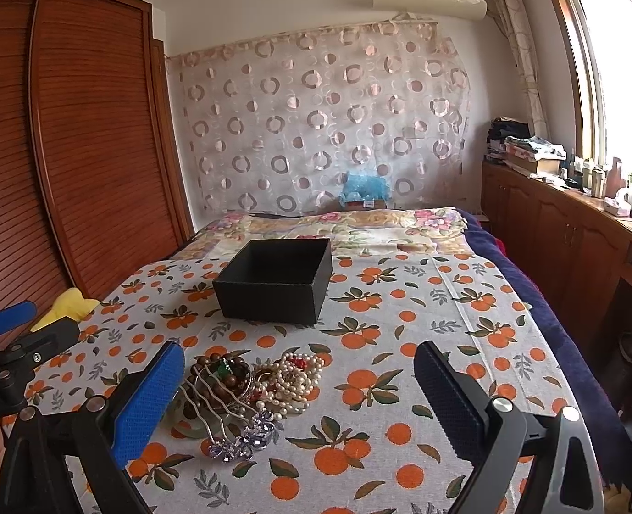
| distance from camera to the bed at (393, 416) | 20.7 centimeters. |
| distance from camera to the black box at (274, 287) | 31.3 centimeters. |
| distance from camera to point (202, 147) | 209.1 centimeters. |
| distance from camera to point (245, 103) | 191.1 centimeters. |
| distance from camera to point (389, 102) | 181.1 centimeters. |
| distance from camera to point (457, 430) | 6.6 centimeters. |
| more distant: point (192, 383) or point (193, 360) | Point (193, 360). |
